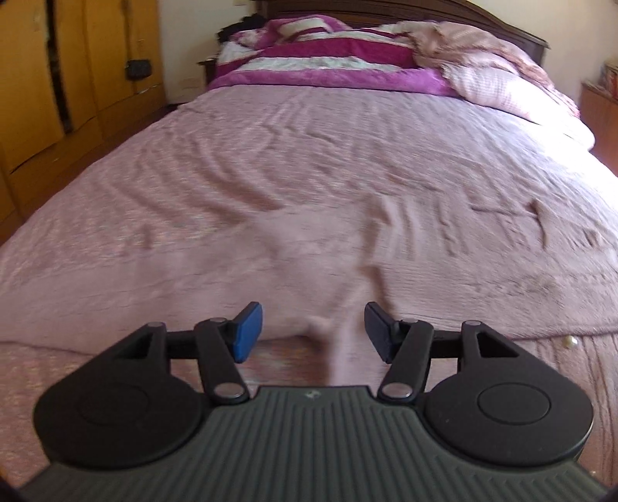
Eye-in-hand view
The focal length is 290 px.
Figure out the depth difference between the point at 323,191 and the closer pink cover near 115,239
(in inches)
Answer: It's 3.1 inches deeper.
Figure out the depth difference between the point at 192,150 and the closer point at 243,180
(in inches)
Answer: It's 4.4 inches deeper.
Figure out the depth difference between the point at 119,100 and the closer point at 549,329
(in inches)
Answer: It's 54.6 inches deeper.
